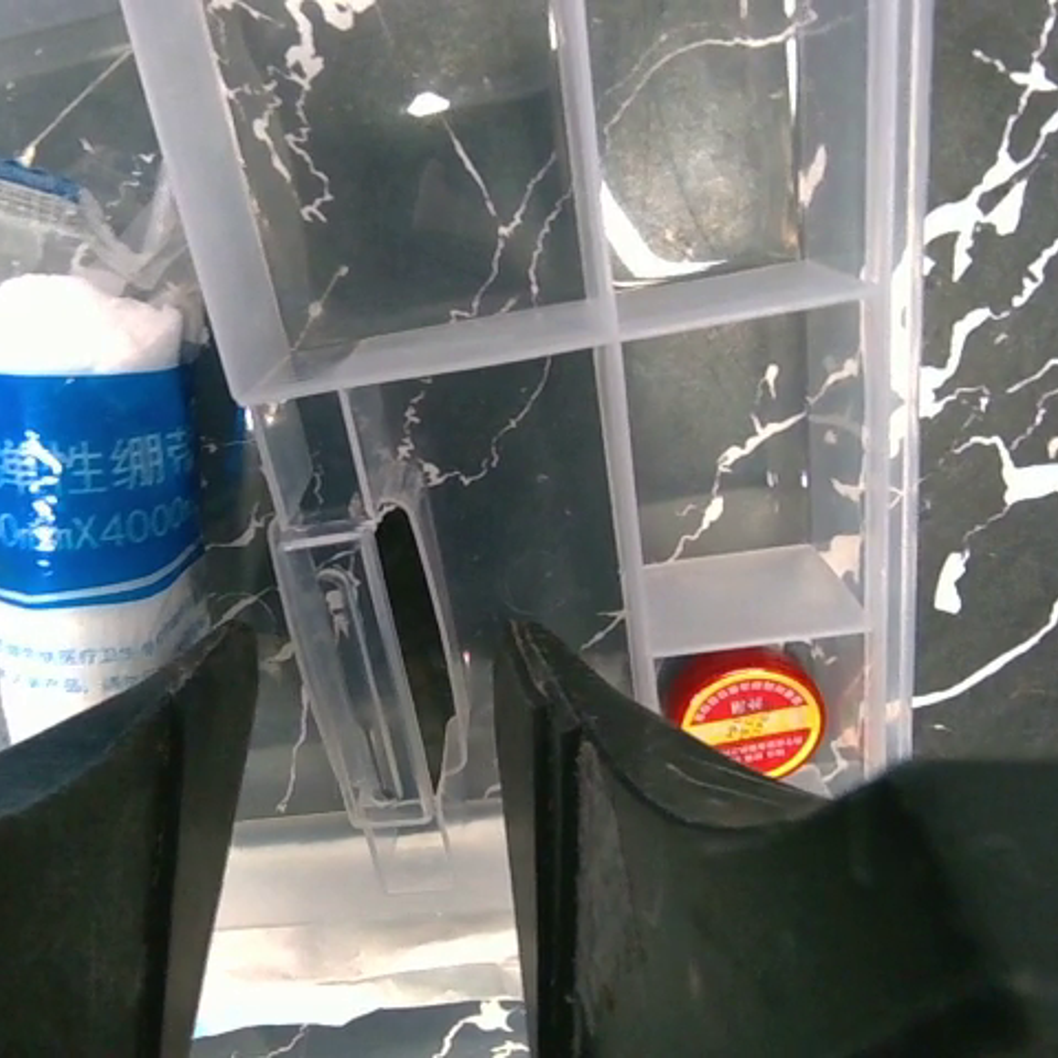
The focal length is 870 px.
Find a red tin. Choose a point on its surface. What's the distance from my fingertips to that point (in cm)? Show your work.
Where the fingertips would meet: at (373, 635), depth ~ 14.9 cm
Red tin: at (746, 717), depth ~ 15.0 cm
Forward = object depth - fingertip depth = 15.0 - 14.9 = 0.1 cm
Right of the fingertips ~ 6.5 cm
Down from the fingertips ~ 1.5 cm
Total distance = sqrt(forward**2 + right**2 + down**2) = sqrt(0.1**2 + 6.5**2 + 1.5**2) = 6.7 cm
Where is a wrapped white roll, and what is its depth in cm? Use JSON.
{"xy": [67, 508], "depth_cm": 11.4}
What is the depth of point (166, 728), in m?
0.09
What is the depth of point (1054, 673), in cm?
14.7
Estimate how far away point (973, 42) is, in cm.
11.2
